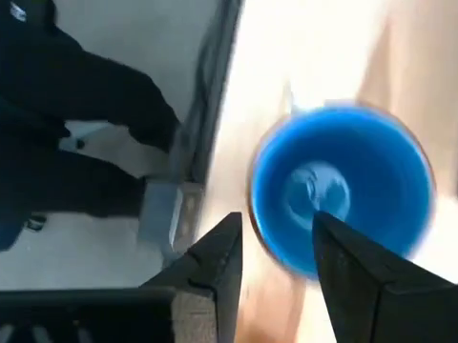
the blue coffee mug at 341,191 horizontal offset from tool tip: 6 cm right
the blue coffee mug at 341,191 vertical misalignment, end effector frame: 4 cm down
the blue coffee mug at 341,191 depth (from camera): 23 cm
